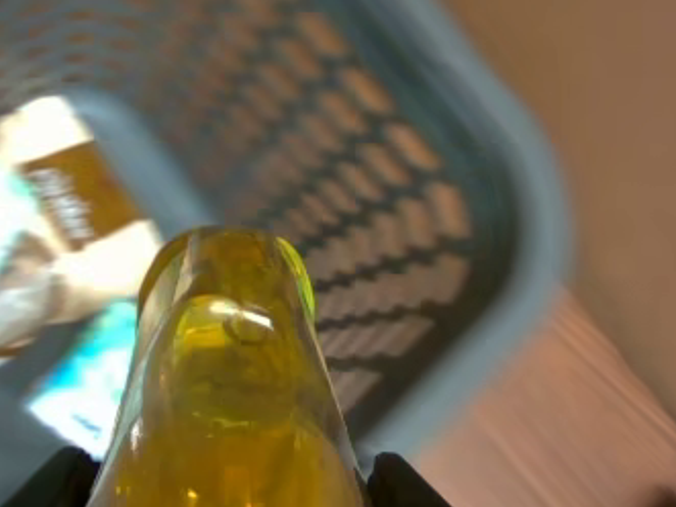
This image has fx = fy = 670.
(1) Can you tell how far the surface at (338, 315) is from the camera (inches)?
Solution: 15.0 in
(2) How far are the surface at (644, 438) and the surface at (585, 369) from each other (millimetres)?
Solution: 87 mm
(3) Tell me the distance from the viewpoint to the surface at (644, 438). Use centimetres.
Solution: 67.1 cm
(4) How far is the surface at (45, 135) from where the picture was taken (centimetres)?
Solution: 42.8 cm
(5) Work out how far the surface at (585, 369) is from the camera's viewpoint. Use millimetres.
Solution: 659 mm
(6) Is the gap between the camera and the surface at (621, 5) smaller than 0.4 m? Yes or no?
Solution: no
